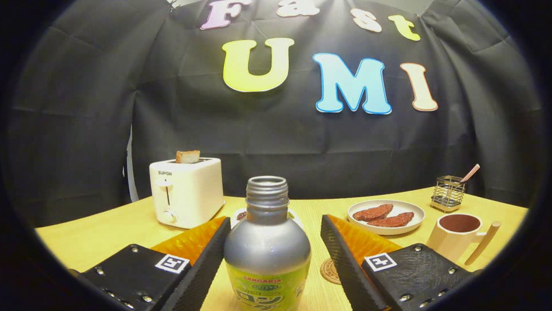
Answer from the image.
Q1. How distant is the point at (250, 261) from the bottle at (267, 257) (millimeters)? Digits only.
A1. 12

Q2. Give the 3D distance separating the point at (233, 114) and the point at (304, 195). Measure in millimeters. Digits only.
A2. 442

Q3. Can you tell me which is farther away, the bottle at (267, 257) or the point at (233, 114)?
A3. point at (233, 114)

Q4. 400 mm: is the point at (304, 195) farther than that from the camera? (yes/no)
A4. Yes

